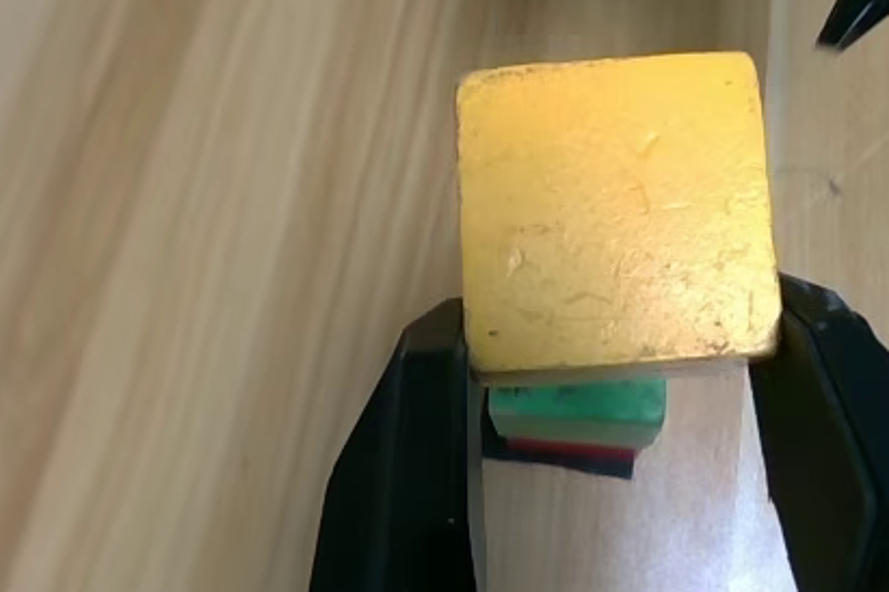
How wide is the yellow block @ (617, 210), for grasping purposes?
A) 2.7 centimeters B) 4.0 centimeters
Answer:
B) 4.0 centimeters
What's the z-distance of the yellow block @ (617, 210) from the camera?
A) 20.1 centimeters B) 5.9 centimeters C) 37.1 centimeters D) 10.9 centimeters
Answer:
D) 10.9 centimeters
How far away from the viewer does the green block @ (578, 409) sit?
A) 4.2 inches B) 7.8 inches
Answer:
B) 7.8 inches
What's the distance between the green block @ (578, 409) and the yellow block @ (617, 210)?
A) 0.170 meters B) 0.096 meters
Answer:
B) 0.096 meters
